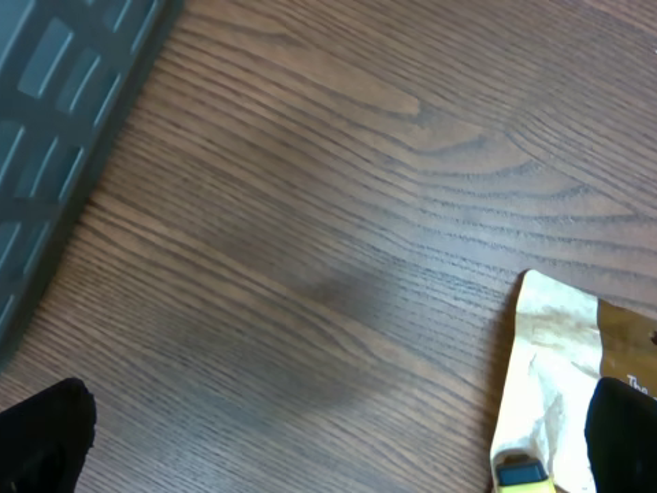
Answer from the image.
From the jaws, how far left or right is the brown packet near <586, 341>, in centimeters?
right by 12.9

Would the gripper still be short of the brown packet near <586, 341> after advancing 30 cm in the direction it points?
No.

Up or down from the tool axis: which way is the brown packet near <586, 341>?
down

